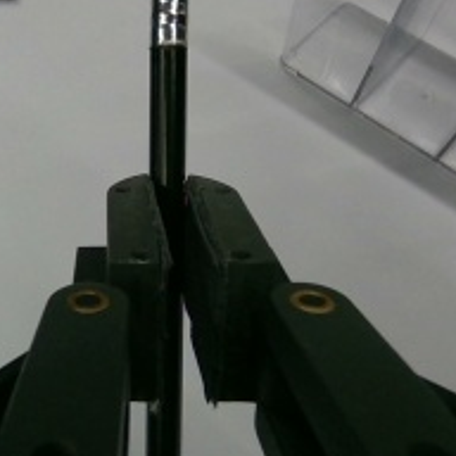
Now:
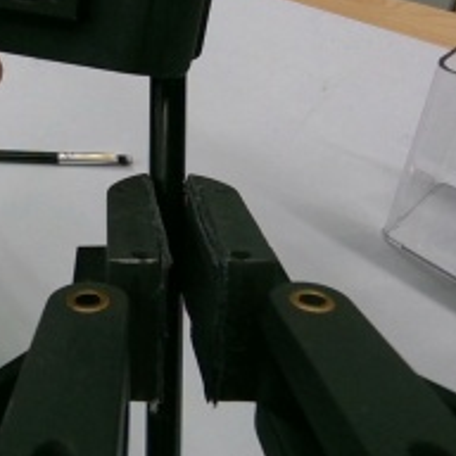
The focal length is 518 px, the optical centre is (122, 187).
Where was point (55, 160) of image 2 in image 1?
out of view
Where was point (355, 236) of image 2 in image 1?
[252, 65]
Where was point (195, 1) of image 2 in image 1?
moved
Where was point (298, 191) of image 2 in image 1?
[197, 19]
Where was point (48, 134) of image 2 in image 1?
out of view
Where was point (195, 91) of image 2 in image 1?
out of view
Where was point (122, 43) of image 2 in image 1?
moved
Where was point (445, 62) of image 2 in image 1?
out of view
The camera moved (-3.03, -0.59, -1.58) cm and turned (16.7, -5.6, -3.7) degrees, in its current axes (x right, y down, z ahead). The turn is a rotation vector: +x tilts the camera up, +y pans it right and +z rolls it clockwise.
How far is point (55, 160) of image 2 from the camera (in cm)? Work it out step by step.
Match in image 1: out of view, so can't triangulate
Depth by eye ≈ 33.5 cm
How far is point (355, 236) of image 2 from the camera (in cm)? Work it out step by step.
Match in image 1: (252, 65)
Lens distortion: small
Corrected for the turn = (252, 65) rotated by (-16.7, 5.6, 3.7) degrees = (307, 227)
Disparity in x = 307 - 355 = -48 px
Pixels from centre = 307 - 122 = 185 px
Depth = (focal length · move right - pixels from centre · move ahead) / disparity = (518 · (-3.03) - 185 · (-1.58)) / (-48) = (-1569.54 - (-292.3)) / (-48) = -1277.24 / (-48) = 26.6 cm
